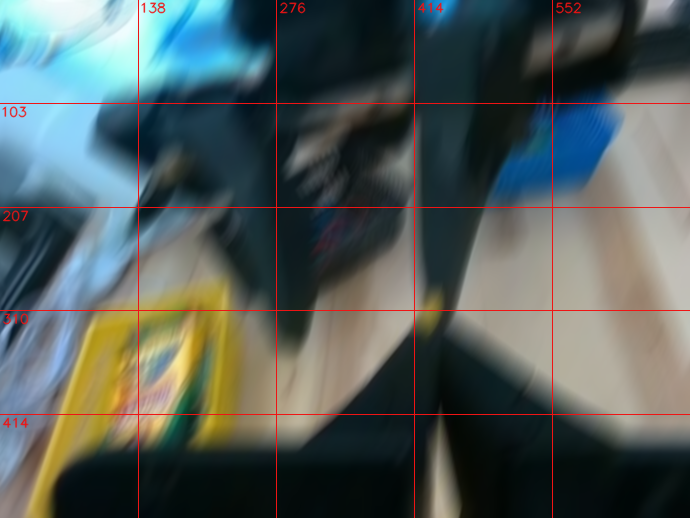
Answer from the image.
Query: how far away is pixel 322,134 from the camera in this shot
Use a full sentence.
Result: Seen from the camera, pixel 322,134 lies at a depth of 17.4 centimetres.
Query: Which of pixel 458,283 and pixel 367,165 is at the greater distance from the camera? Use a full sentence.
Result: Between pixel 367,165 and pixel 458,283, the one that lies farther from the camera is pixel 367,165.
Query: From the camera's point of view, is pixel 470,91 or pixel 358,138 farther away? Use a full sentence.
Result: Ranking pixel 358,138 and pixel 470,91 by depth, the farther comes out as pixel 358,138.
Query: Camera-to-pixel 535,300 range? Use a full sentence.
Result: From the lens, pixel 535,300 is about 34.3 centimetres away.
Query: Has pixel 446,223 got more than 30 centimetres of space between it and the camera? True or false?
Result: false
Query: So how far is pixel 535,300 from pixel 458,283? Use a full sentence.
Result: The actual distance between pixel 535,300 and pixel 458,283 is close to 24.8 centimetres.
